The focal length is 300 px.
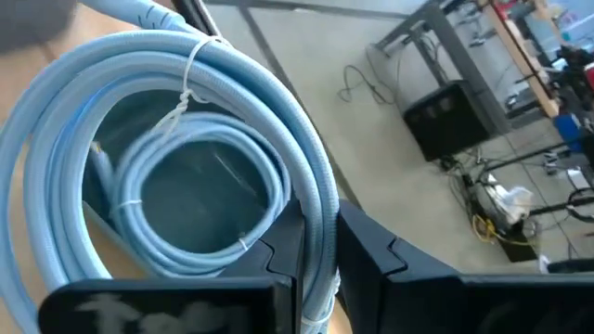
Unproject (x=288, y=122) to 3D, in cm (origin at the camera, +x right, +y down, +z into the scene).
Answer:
(-0.3, -1.4, 10.1)

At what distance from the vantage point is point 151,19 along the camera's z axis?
4.88 inches

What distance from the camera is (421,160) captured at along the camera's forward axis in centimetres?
267.3

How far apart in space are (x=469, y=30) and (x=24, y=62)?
152.27 inches

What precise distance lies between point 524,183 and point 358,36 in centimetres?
263.3

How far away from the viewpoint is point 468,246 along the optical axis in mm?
2622

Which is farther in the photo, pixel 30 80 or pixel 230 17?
pixel 230 17

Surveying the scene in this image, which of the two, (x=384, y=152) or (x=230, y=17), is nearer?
(x=230, y=17)

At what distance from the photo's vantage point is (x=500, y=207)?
299.9 cm

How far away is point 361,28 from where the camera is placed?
289.1 centimetres

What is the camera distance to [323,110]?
2.046m

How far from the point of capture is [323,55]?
2.309 m

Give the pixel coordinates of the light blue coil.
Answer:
(232,121)

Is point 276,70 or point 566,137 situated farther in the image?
point 566,137

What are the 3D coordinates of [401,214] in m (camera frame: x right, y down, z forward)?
(0.758, 0.357, 2.181)

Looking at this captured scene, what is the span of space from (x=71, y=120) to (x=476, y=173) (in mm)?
3626

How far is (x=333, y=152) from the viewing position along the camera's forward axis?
1957 millimetres

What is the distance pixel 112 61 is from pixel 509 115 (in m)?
3.290
